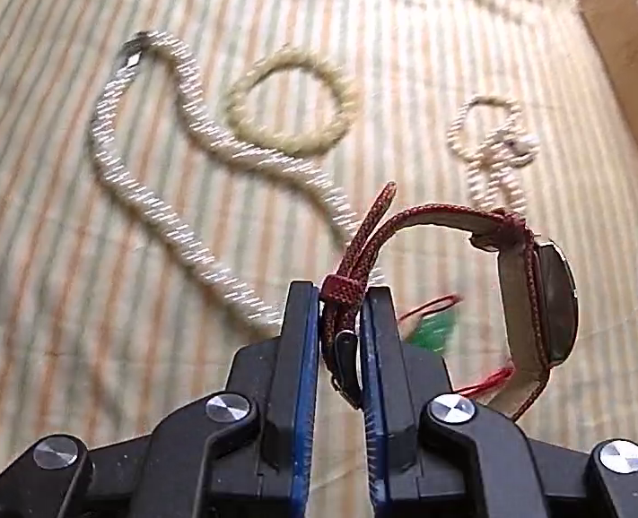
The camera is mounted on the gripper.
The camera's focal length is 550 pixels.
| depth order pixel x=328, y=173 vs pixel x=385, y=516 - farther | pixel x=328, y=173 |
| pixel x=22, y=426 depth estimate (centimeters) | 17.2 |
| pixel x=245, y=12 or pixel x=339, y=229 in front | pixel x=339, y=229 |
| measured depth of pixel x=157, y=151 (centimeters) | 22.5 |
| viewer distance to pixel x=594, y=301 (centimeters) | 23.5 |
